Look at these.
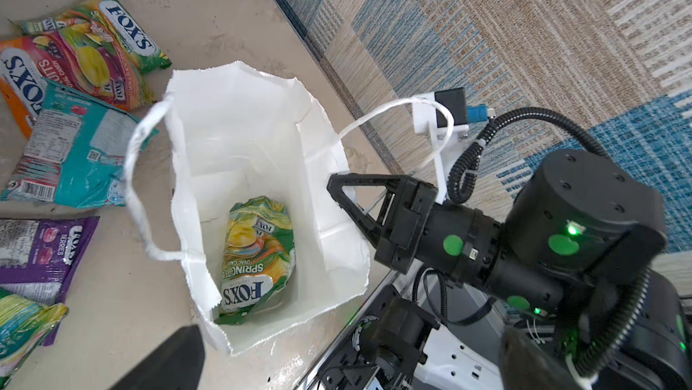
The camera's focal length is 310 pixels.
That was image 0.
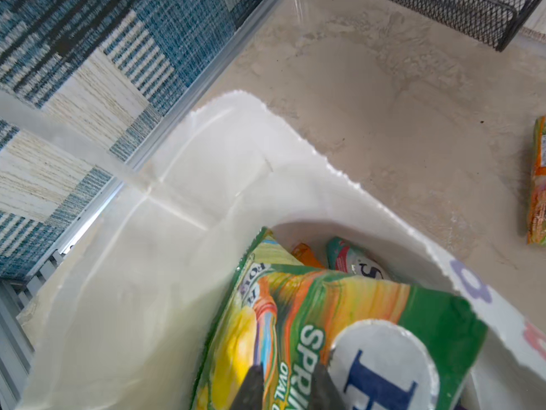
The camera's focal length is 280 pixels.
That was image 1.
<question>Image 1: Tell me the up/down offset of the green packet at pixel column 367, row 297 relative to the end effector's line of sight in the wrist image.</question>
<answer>up: 1.8 cm</answer>
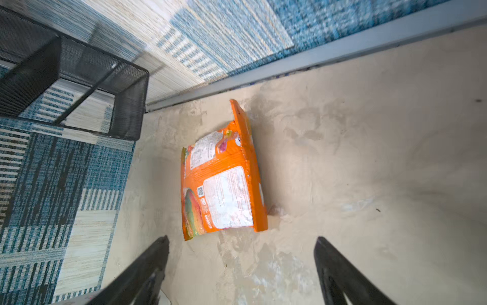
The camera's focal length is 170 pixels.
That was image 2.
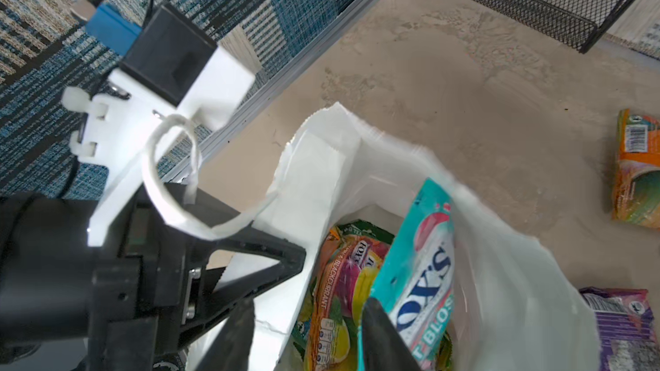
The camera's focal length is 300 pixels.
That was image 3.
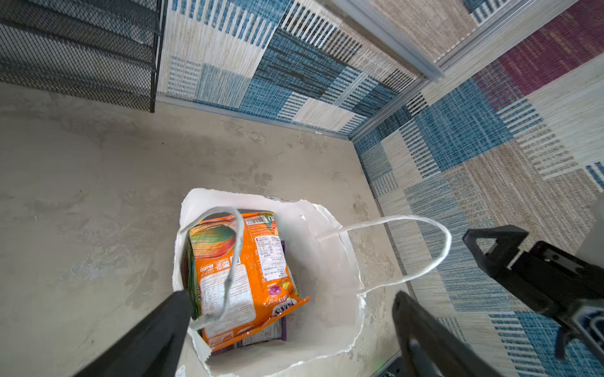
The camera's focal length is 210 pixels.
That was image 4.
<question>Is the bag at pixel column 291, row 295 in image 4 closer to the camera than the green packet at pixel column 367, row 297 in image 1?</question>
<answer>no</answer>
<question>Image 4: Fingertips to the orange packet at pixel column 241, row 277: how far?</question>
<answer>about 19.4 cm</answer>
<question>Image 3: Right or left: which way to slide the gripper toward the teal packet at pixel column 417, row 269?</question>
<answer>right</answer>
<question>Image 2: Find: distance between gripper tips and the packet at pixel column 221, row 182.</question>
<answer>about 10.2 cm</answer>
